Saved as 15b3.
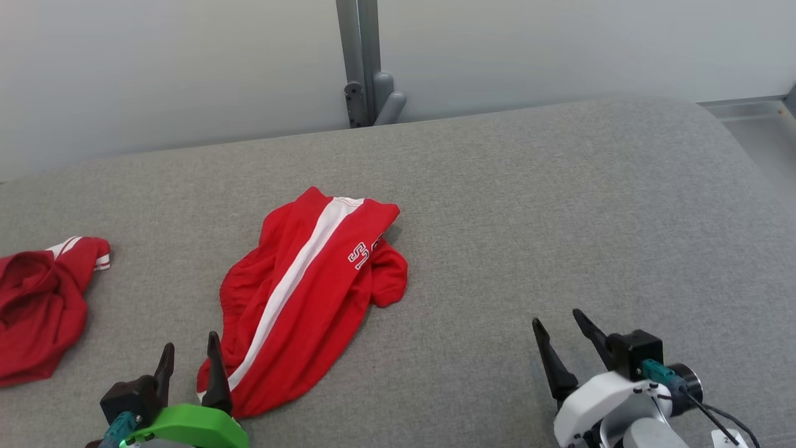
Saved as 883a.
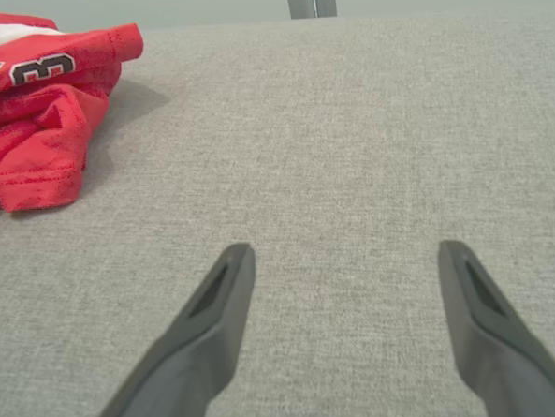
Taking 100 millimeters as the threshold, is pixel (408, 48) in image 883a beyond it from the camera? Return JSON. {"result": true}
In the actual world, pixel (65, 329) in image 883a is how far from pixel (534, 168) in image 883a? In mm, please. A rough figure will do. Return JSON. {"result_mm": 201}
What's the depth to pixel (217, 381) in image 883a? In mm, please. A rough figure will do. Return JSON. {"result_mm": 86}
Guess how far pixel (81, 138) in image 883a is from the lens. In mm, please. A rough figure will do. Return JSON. {"result_mm": 236}
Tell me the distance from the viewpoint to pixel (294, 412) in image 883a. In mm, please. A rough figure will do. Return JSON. {"result_mm": 139}
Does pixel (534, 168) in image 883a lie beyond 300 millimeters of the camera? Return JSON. {"result": false}
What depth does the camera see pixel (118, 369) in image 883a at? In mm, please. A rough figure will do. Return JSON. {"result_mm": 163}
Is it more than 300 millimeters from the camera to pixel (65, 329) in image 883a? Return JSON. {"result": false}
